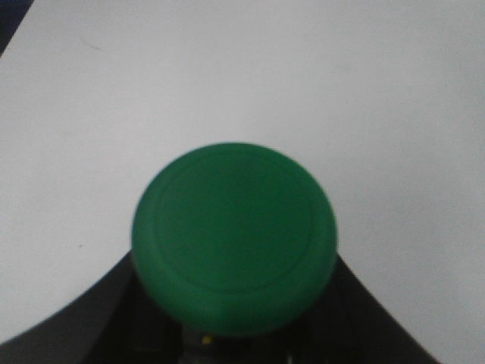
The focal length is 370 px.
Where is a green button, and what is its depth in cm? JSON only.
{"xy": [235, 236], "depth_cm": 7.1}
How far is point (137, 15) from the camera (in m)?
0.256
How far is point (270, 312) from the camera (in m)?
0.065
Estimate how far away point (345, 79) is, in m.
0.218
